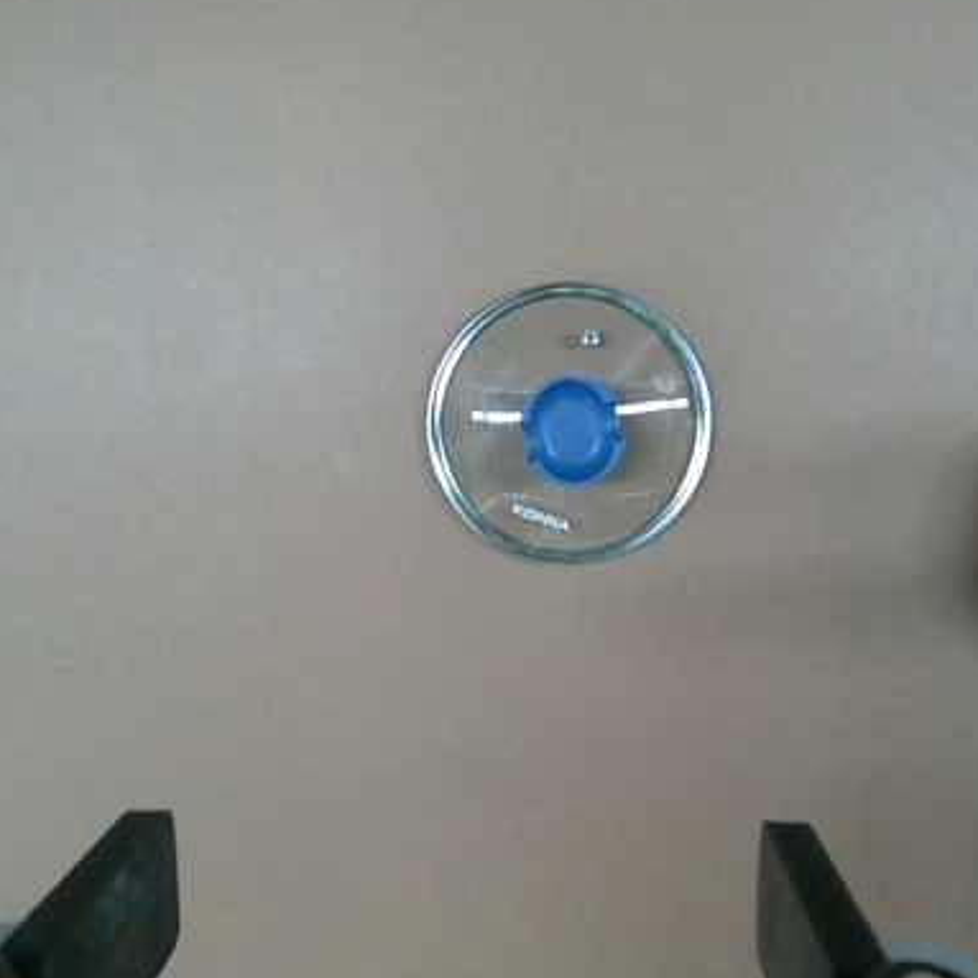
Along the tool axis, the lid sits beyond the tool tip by 39.8 centimeters.
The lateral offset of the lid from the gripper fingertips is 3.1 centimeters right.
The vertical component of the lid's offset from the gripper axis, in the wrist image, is 7.3 centimeters up.
